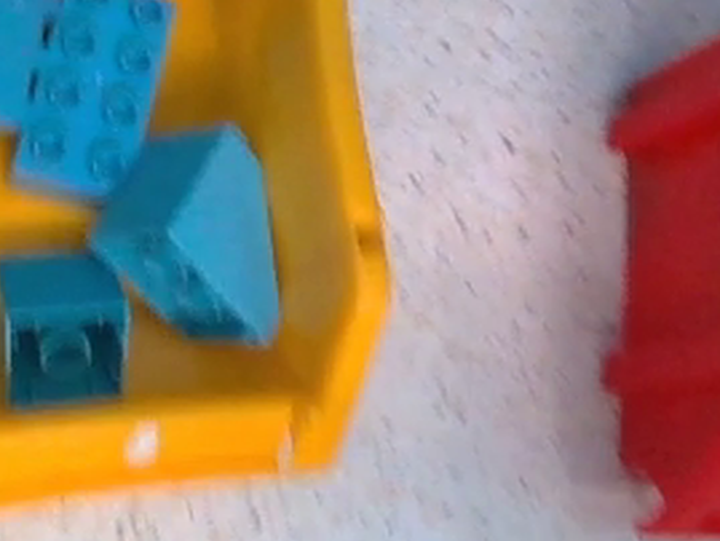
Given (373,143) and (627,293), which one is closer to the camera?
(373,143)

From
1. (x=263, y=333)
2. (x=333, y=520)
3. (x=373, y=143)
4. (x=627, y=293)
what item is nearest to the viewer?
(x=263, y=333)

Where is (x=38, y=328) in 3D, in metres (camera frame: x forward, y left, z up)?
(0.273, 0.084, -0.015)

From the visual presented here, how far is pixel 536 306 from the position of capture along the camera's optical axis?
0.366m

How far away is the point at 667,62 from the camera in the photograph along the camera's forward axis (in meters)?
0.378

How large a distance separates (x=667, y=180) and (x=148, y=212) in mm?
188

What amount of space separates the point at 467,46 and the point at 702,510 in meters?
0.177

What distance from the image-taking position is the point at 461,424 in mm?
345

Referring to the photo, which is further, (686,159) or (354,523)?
(686,159)

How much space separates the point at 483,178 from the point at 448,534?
12.3cm

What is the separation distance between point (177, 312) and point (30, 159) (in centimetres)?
5.8

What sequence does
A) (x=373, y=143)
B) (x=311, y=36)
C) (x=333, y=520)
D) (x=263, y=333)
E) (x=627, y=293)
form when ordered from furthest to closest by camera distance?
(x=627, y=293), (x=373, y=143), (x=333, y=520), (x=263, y=333), (x=311, y=36)

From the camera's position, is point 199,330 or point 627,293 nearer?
point 199,330

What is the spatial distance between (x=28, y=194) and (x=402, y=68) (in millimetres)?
136

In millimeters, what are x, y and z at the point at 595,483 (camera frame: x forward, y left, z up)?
(363, -83, -75)

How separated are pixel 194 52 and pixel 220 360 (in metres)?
0.097

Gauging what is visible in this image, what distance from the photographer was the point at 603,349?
0.374 metres

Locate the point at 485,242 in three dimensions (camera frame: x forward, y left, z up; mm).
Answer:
(363, -44, 10)

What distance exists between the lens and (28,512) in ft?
0.935

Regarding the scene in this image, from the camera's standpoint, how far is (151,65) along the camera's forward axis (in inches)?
11.69

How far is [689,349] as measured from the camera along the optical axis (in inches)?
12.98

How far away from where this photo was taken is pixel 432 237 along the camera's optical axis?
13.95 inches

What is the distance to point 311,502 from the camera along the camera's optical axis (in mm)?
319
